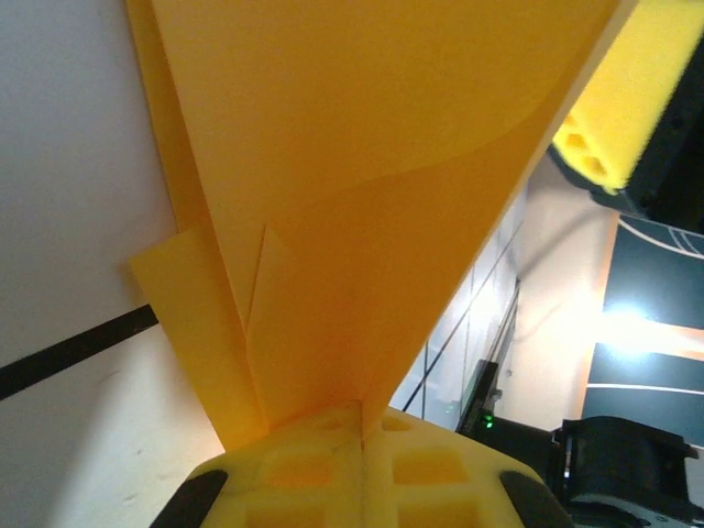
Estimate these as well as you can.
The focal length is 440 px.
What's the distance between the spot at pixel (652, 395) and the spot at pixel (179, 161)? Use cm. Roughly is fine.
72
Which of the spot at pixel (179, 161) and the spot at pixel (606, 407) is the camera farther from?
spot at pixel (606, 407)
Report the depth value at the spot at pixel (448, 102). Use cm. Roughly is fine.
7
